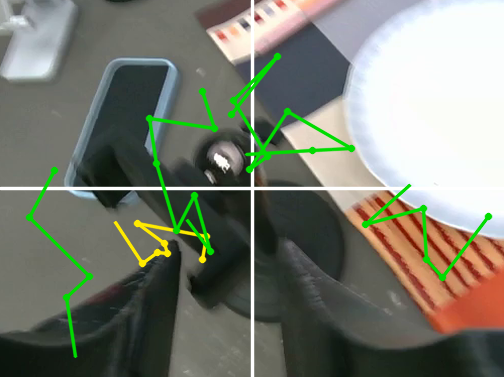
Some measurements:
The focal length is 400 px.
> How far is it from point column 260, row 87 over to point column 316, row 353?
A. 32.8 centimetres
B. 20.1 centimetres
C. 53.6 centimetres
A.
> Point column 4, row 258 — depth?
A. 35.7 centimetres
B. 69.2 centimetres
A.
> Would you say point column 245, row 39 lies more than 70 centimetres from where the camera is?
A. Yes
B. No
B.
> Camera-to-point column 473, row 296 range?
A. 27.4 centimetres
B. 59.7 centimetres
A.
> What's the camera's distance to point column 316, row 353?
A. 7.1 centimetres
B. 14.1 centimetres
A.
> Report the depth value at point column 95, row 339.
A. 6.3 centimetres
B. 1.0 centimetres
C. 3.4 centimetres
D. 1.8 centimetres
A.
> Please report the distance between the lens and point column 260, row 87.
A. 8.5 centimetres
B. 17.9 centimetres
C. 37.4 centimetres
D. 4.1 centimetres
C.
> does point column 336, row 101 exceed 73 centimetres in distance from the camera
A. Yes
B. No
B.
